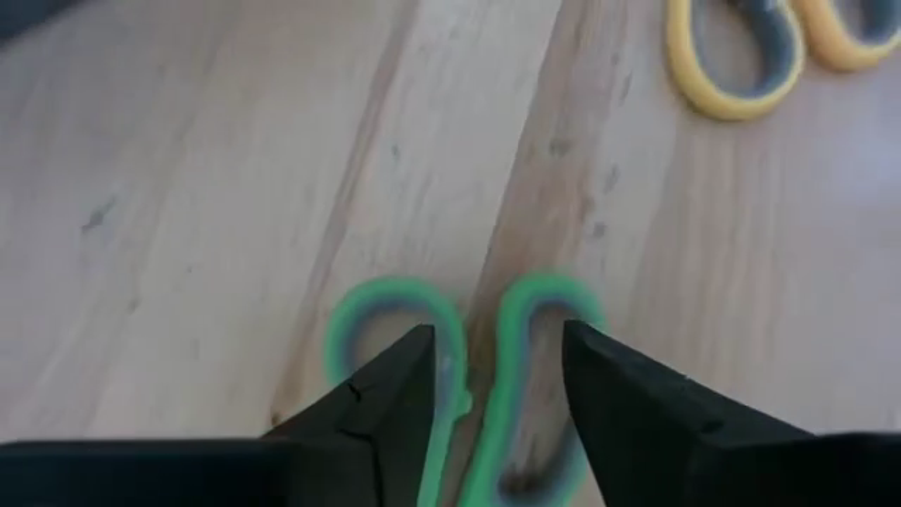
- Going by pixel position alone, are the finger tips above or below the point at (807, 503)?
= above
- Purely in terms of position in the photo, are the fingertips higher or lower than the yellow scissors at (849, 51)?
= lower
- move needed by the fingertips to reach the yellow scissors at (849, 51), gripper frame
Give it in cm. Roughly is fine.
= 11 right, 7 up, 6 forward
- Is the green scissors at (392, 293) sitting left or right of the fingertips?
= left
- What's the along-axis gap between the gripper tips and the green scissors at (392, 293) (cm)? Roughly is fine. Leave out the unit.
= 2
